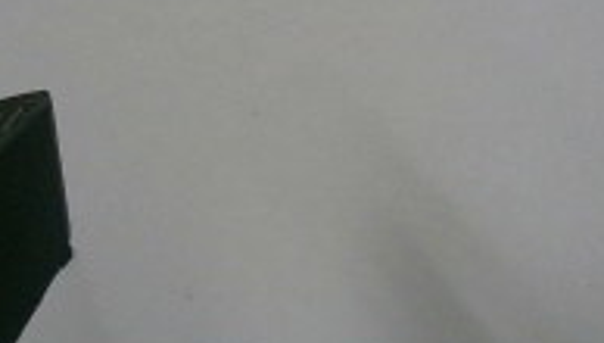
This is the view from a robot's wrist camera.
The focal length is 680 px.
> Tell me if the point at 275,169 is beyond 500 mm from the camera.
no
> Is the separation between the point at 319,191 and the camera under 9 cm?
no
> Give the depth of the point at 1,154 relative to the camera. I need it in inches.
3.1 in
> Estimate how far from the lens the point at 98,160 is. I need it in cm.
21.5 cm
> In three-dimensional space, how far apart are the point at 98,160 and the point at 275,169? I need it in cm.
6.0 cm
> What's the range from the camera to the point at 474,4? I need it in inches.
8.4 in
